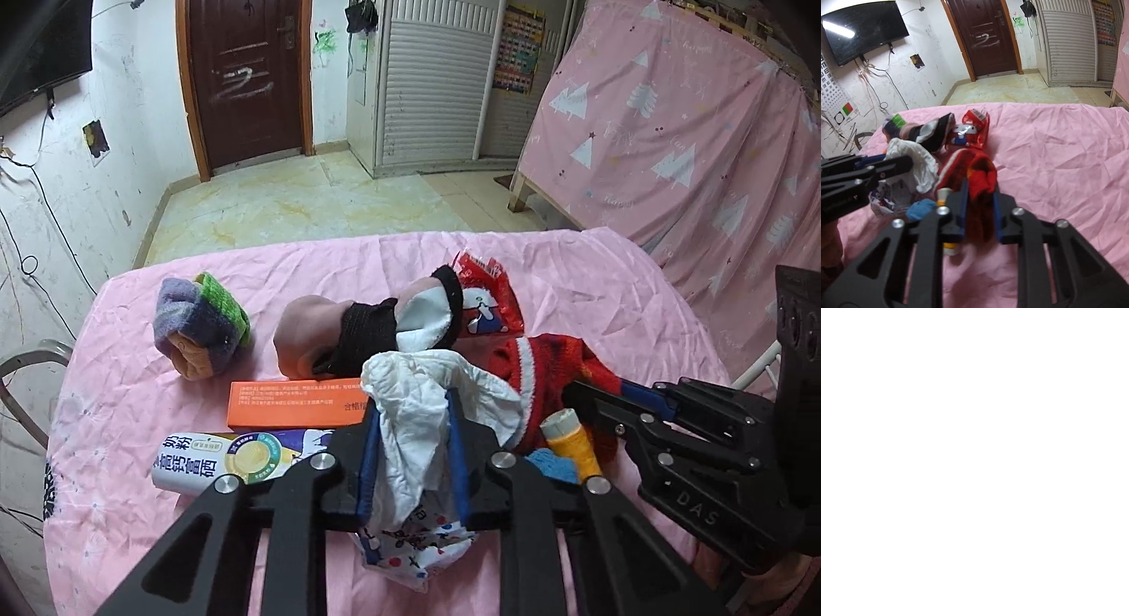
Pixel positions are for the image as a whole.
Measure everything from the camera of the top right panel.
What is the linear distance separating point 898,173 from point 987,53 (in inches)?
96.86

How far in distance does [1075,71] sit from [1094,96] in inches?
15.96

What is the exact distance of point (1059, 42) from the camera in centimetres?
108.8

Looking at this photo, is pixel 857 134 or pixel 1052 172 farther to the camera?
pixel 857 134

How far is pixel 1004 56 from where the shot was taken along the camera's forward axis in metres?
1.93

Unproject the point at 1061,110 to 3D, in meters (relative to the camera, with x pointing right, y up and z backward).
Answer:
(0.123, 0.061, -0.176)

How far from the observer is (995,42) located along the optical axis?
1775mm

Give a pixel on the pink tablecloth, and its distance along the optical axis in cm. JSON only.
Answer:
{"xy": [1072, 166], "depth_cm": 12.3}

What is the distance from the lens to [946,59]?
206.6 cm

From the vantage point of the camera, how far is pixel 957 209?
0.08 meters

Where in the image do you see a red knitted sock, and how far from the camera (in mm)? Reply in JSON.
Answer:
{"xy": [977, 175], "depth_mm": 109}

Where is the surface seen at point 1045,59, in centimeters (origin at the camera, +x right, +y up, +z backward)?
(85.7, 116.0, -136.8)

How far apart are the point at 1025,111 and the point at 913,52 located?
5.847ft

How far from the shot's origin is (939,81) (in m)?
1.90

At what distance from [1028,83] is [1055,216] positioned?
6.835 ft

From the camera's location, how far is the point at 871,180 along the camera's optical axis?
9.8cm

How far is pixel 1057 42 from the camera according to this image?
1.10 metres

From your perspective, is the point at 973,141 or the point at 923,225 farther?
the point at 973,141

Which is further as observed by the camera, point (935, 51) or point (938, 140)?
point (935, 51)
